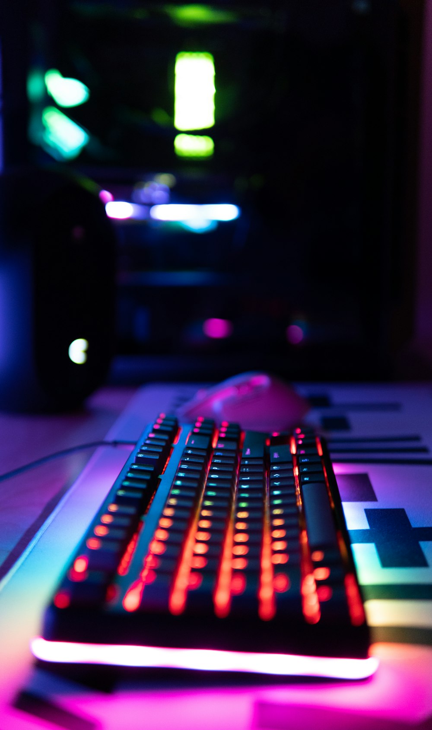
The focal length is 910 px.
1. Find the distance between the computer mouse and the camera.
Roughly 722 millimeters from the viewpoint.
2. What's the as-the-crow-flies distance from the computer mouse at pixel (249, 402) to the keyboard underglow light strip at pixel (204, 660)?
They're about 345 millimeters apart.
3. Estimate the distance between the camera and point (264, 245).
I'd say 998 millimeters.
4. Work out how far the black mechanical keyboard is from the camera's viewpoint.
It's about 420 millimeters away.
5. Taking depth into account, what's the distance between the black mechanical keyboard at pixel (217, 560) and point (264, 245)?
Somewhere around 620 millimeters.
6. camera to the keyboard underglow light strip distance pls
The camera is 393 millimeters from the keyboard underglow light strip.
7. How far is point (85, 385) from where the picture was taken?
That's 822 millimeters.
